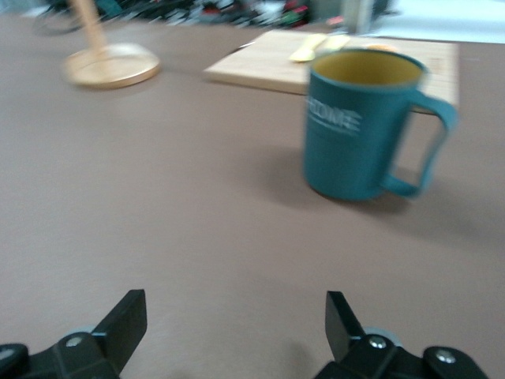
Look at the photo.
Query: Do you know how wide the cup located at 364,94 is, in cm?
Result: ~9.4 centimeters
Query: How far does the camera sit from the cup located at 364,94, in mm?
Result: ~185 millimeters
